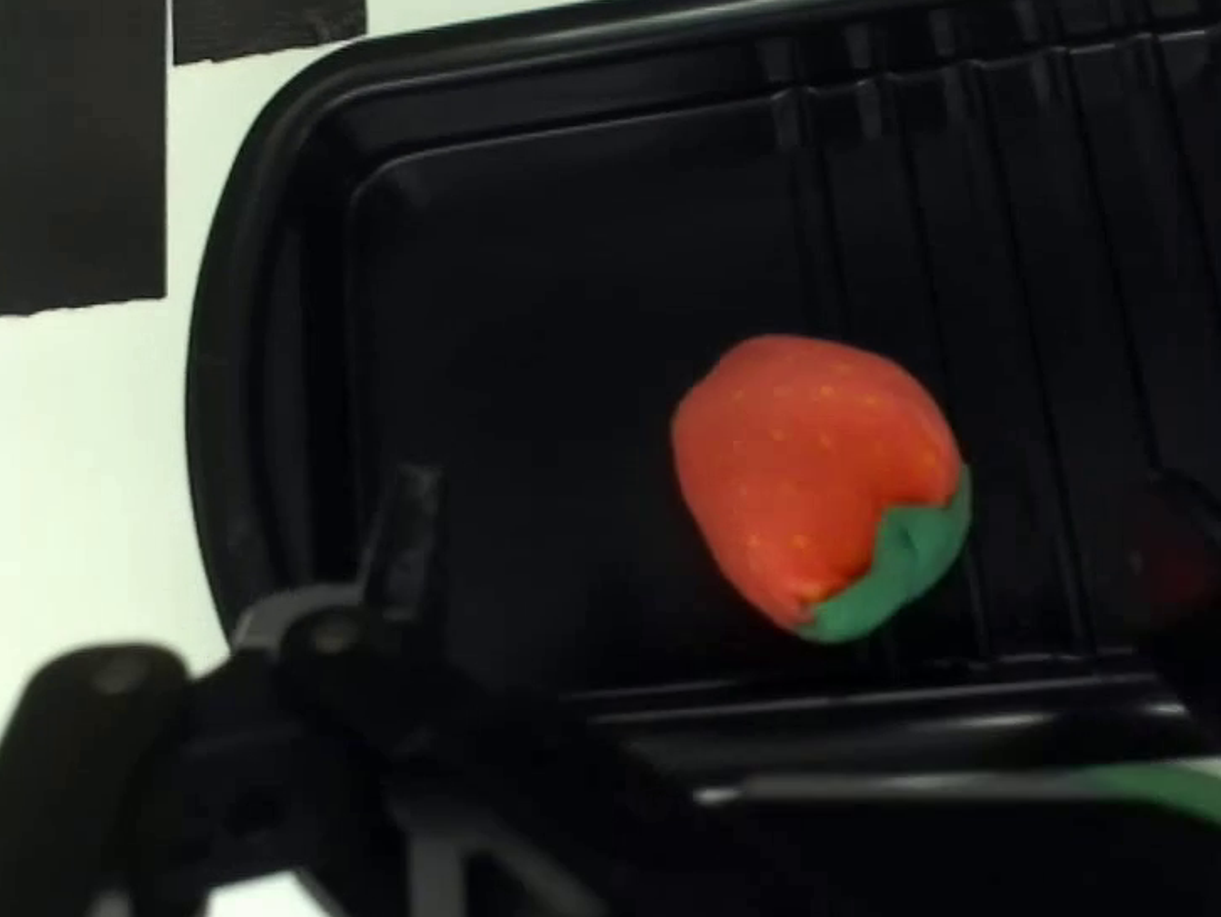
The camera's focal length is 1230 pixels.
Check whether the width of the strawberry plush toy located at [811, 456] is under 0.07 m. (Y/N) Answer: Y
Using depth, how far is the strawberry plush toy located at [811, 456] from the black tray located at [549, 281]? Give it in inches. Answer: around 3.2 in
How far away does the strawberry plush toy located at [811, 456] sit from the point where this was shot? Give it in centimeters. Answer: around 20.2 cm
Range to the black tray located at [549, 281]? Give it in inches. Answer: around 10.4 in
